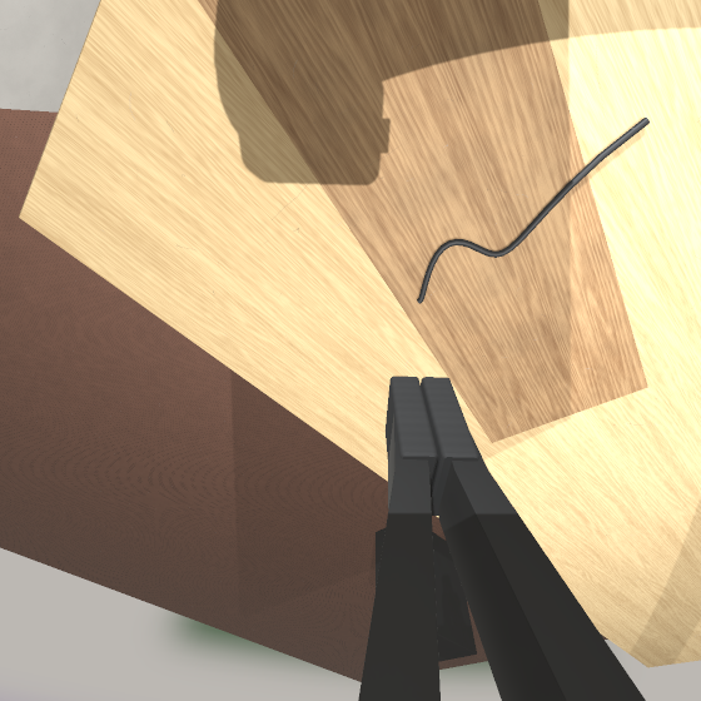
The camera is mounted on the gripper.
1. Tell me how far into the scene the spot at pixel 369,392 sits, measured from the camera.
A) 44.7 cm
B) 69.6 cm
A
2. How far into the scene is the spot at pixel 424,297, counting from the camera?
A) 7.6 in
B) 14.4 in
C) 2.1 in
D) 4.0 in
B
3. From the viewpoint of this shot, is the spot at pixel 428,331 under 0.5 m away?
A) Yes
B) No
A
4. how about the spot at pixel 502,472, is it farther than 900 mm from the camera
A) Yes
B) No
B
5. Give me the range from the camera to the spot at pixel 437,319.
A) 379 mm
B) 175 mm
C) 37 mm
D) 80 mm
A
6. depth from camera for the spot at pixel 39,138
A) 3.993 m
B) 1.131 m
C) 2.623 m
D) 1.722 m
B
